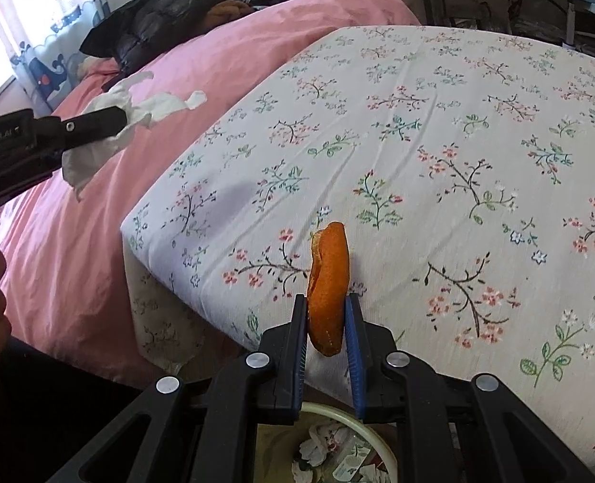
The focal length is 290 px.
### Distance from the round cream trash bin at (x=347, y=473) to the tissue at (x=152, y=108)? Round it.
51 cm

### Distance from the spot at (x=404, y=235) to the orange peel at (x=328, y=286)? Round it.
7 cm

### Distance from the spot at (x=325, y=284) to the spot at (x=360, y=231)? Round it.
6 cm

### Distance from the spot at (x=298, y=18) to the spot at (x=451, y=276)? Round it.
55 cm

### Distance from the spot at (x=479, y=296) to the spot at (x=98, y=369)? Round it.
38 cm

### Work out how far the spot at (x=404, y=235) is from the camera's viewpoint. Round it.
16 cm

